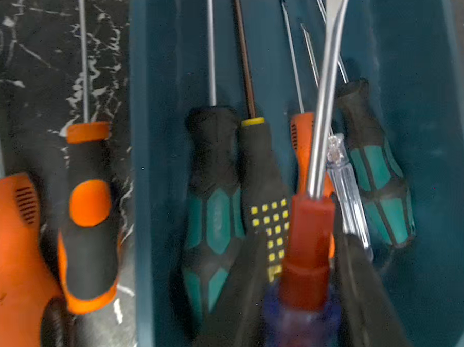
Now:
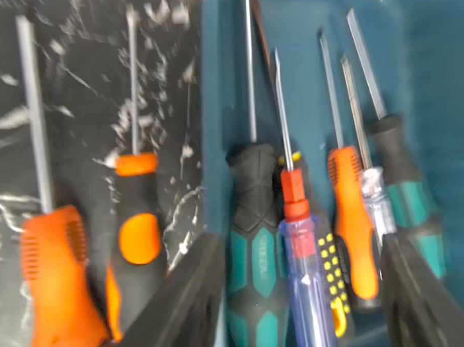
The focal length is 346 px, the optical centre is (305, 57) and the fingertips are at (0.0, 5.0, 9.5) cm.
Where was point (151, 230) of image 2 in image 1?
[100, 195]
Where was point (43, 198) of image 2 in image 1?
out of view
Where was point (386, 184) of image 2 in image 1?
[348, 148]
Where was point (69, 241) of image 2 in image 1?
[19, 205]
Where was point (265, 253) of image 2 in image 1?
[219, 213]
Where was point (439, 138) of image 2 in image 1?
[406, 102]
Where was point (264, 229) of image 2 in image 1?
[220, 190]
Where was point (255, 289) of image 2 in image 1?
[209, 247]
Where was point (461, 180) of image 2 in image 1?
[426, 143]
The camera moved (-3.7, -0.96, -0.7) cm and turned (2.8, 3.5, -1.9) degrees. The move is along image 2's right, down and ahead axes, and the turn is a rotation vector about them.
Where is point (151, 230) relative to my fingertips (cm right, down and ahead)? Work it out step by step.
Match in image 1: (100, 195)
Lens distortion: small
With the camera's turn undone = (100, 195) rotated by (-2.8, -3.5, 1.9) degrees = (60, 213)
Disparity in x = 60 - 151 = -91 px
Pixels from centre = 60 - 305 = -245 px
Depth = (focal length × move right - pixels from centre × move ahead) / disparity = (346 × (-3.7) - (-245) × (-0.7)) / (-91) = (-1280.2 - 171.5) / (-91) = -1451.7 / (-91) = 16.0 cm
Right of the camera ≈ -7.1 cm
Down from the camera ≈ 7.5 cm
Offset = (right, down, depth) - fingertips = (-7.1, 7.5, 16.0) - (0.0, 5.0, 9.5) = (-7.1, 2.5, 6.5) cm
Between the fingers? no
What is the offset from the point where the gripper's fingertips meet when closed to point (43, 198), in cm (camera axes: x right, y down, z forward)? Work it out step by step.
Match in image 1: out of view, so can't triangulate
Estimated depth ≈ 15.9 cm
Right of the camera ≈ -12.0 cm
Down from the camera ≈ 6.1 cm
Offset = (right, down, depth) - fingertips = (-12.0, 6.1, 15.9) - (0.0, 5.0, 9.5) = (-12.0, 1.1, 6.4) cm
Between the fingers? no
